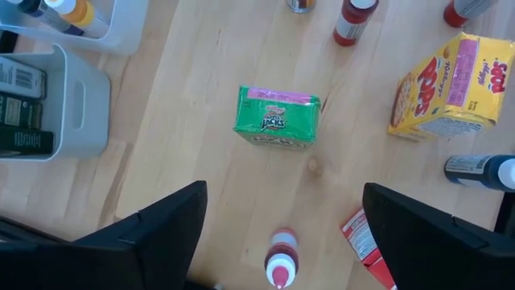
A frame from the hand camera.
(1) Give the distance from the end effector fingertips to the green carton @ 276,113. Report lengths in cm. Digits only.
Solution: 12.0
(2) Is 40 centimetres more than the distance from the fingertips to the yellow cereal box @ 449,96?
Solution: yes
(3) In this wrist-cam shot, is the small red-capped bottle @ 351,33 right of the fingers?
Solution: yes
(4) so is the blue-capped bottle @ 484,171 left of the tool tip or what
Solution: no
(5) My camera shows the small red-capped bottle @ 351,33; should I move up or down in this frame to point straight at it?
Solution: up
(6) Tool tip moves 6 centimetres along its heading. Still short of the blue-capped bottle @ 484,171 afterwards?
Solution: yes
